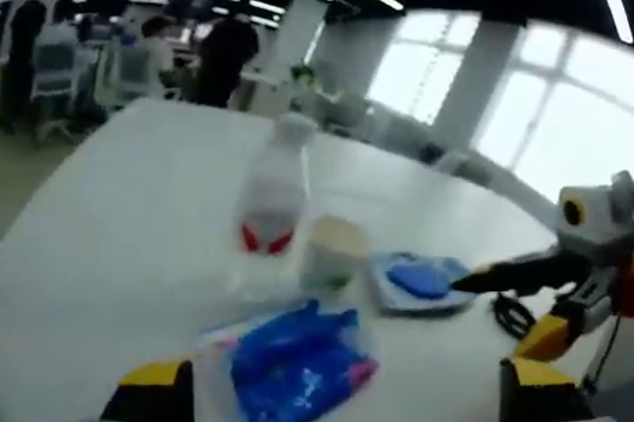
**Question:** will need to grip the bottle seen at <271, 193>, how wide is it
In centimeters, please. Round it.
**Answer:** ~5 centimeters

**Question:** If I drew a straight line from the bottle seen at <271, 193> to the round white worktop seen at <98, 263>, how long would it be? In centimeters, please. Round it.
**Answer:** ~20 centimeters

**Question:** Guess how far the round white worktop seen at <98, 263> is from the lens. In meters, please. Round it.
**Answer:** ~0.22 meters

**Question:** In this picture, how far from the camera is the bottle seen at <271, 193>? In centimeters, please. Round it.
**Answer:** ~22 centimeters

